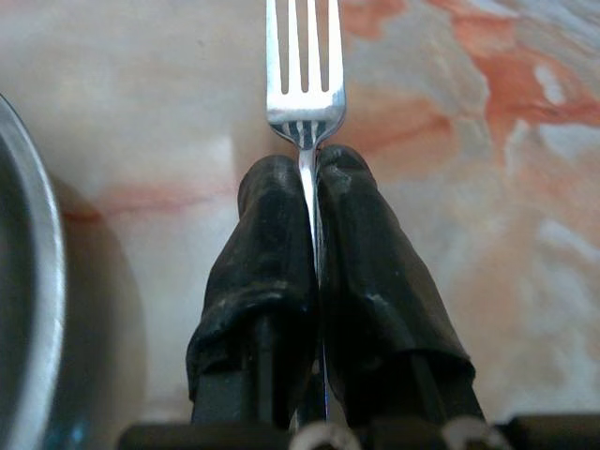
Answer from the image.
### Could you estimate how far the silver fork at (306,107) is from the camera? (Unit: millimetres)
113

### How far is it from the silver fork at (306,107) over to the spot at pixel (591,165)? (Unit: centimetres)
11.8

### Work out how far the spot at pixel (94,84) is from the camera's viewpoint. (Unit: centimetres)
13.7

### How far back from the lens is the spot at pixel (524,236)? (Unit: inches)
4.9

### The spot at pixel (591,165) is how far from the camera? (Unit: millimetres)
145

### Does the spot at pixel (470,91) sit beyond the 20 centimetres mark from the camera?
nope

